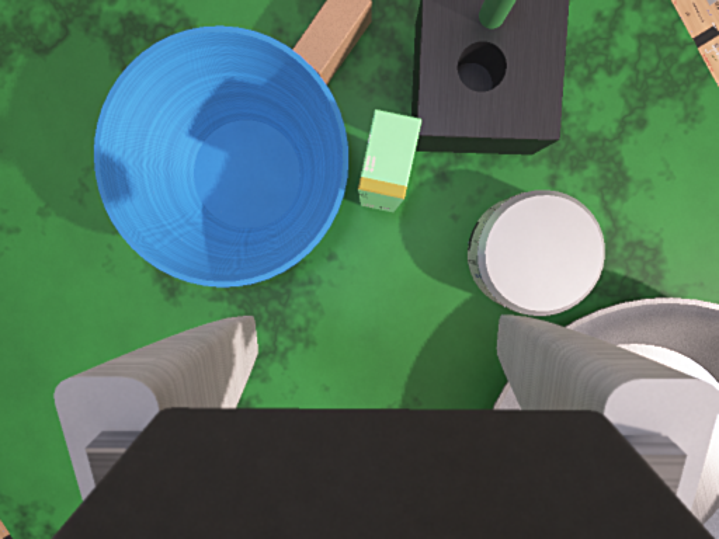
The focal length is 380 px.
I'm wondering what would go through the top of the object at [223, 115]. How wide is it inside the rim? 0.150 meters
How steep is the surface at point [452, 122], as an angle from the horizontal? 0 degrees
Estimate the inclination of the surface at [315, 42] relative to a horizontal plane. 0 degrees
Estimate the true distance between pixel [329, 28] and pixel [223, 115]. 0.095 meters
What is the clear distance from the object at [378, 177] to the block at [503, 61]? 0.005 meters
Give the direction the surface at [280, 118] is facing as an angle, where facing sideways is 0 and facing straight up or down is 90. 38 degrees
